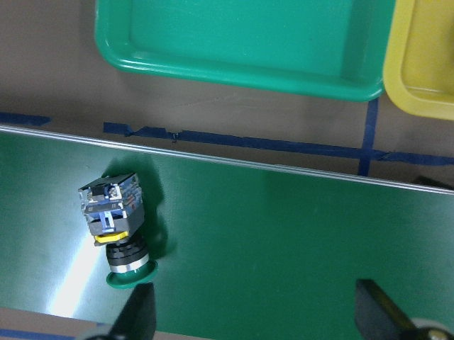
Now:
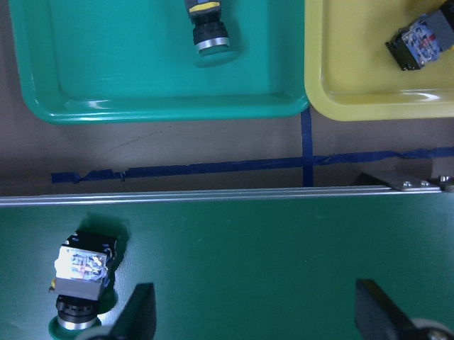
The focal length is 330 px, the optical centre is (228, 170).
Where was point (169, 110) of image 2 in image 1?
[238, 75]
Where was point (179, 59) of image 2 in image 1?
[254, 26]
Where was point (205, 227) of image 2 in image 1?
[258, 198]
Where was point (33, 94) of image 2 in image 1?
[105, 36]
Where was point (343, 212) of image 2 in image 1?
[405, 208]
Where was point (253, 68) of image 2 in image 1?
[329, 47]
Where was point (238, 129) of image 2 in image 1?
[301, 109]
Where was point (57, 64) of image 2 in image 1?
[132, 12]
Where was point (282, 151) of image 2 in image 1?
[342, 139]
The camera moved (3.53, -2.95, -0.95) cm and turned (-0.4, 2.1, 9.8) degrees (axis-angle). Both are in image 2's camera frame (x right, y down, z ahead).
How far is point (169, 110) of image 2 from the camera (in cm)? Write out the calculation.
In image 1: (238, 75)
Lens distortion: small
Corrected for the turn = (238, 75) rotated by (0.4, -2.1, -9.8) degrees = (209, 73)
Shift in x = 209 - 169 = 40 px
Pixels from centre = 209 - 228 = -19 px
Depth = (focal length × move right - pixels from centre × move ahead) / shift = (330 × 3.53 - (-19) × (-0.95)) / 40 = (1164.9 - 18.05) / 40 = 1146.85 / 40 = 28.7 cm
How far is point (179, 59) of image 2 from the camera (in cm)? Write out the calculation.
In image 1: (254, 26)
Lens distortion: small
Corrected for the turn = (254, 26) rotated by (0.4, -2.1, -9.8) degrees = (217, 22)
Shift in x = 217 - 179 = 38 px
Pixels from centre = 217 - 228 = -11 px
Depth = (focal length × move right - pixels from centre × move ahead) / shift = (330 × 3.53 - (-11) × (-0.95)) / 38 = (1164.9 - 10.45) / 38 = 1154.45 / 38 = 30.4 cm
